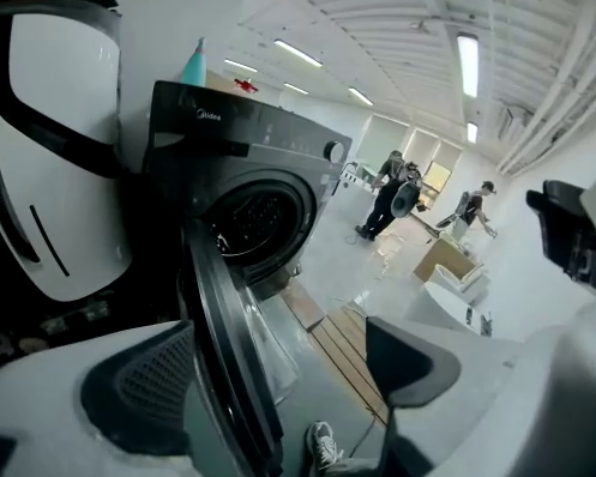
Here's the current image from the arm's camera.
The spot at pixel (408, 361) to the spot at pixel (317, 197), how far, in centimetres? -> 60.0
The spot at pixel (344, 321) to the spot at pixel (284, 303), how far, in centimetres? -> 49.4
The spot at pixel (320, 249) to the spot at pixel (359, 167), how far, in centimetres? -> 456.9
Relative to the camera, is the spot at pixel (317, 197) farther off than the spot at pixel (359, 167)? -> nope
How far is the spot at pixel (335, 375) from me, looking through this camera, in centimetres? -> 82.8
